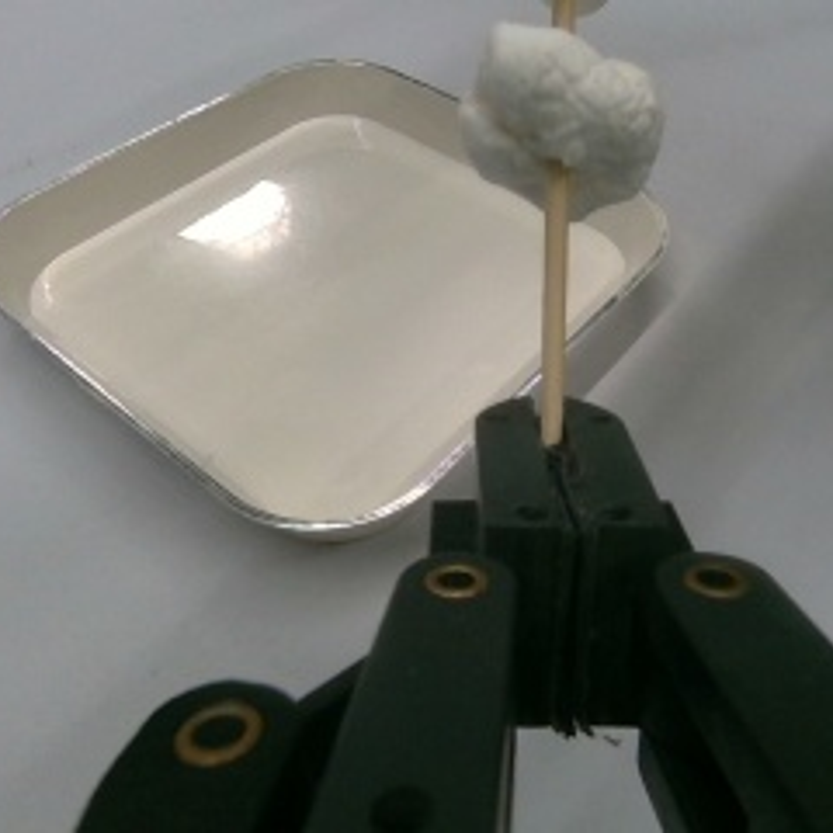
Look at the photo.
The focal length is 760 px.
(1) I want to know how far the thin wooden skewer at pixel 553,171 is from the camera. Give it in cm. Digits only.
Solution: 11.4
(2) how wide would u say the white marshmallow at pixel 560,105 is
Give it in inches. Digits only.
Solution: 1.1
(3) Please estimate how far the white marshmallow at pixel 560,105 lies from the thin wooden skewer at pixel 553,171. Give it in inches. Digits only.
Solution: 0.6
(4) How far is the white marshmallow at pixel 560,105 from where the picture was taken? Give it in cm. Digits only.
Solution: 10.1
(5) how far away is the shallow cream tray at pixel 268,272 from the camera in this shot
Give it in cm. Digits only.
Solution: 21.9
